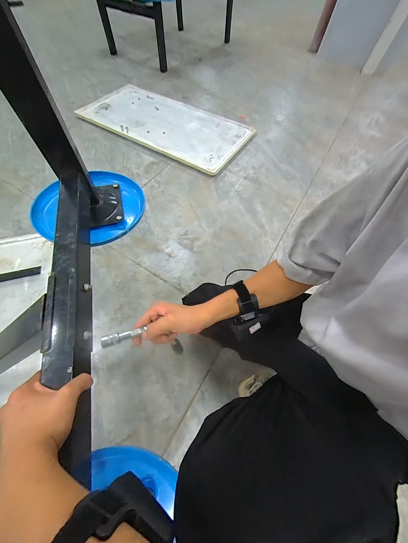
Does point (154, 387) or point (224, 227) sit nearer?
point (154, 387)

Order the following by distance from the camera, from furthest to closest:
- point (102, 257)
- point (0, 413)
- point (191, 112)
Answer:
point (191, 112)
point (102, 257)
point (0, 413)

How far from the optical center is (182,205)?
1.003 meters

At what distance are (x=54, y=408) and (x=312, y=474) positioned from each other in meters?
0.303

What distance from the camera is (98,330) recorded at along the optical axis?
0.699 meters

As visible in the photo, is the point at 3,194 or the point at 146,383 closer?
the point at 146,383

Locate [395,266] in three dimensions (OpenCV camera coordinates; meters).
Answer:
(0.188, -0.005, 0.185)

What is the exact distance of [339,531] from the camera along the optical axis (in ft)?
0.594

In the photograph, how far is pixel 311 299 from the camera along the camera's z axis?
14.70 inches

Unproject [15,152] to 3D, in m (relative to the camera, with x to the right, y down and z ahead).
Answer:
(-1.156, -0.730, 1.152)

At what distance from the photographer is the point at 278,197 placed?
1070mm

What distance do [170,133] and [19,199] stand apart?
3.302ft

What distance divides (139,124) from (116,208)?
1.231m

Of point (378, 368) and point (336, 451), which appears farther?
point (336, 451)

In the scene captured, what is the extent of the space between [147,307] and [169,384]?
28.8 cm

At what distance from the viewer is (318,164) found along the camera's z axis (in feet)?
4.065

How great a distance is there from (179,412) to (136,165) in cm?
127.7

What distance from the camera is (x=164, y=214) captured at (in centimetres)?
97.4

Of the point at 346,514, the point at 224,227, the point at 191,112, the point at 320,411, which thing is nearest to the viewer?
the point at 346,514

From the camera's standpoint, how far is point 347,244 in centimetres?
24.6

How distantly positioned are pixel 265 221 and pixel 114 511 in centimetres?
101.2

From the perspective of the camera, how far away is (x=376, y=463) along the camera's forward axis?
0.231 m

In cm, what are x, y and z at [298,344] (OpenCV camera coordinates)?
(19.4, 15.0, 38.4)
